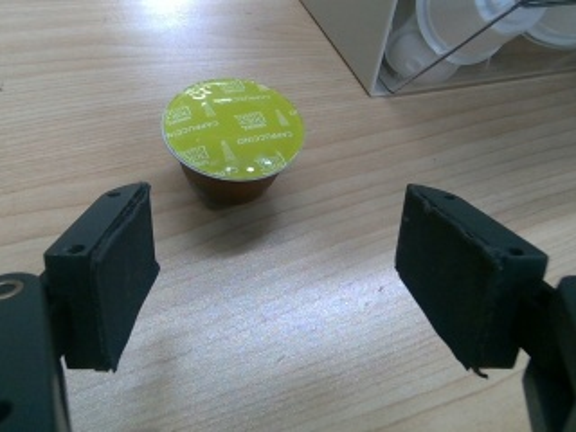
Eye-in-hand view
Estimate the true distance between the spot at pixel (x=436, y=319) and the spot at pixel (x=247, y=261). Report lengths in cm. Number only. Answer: 7.9
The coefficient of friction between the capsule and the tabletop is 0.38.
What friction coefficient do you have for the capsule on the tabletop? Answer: It's 0.38.
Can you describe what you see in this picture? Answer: A coffee capsule with a yellow-green lid sits on a light wood-grain surface beyond my two dark gripper fingers, with part of a container holding white items at the top right.
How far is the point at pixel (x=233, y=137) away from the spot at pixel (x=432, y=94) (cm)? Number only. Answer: 14.9
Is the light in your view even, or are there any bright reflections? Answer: It's uneven, with bright glare reflecting off the wooden surface.
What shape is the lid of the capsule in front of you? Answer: The lid is round.
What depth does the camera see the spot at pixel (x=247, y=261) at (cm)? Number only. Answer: 15.4
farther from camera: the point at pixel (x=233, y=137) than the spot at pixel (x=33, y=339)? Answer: Yes
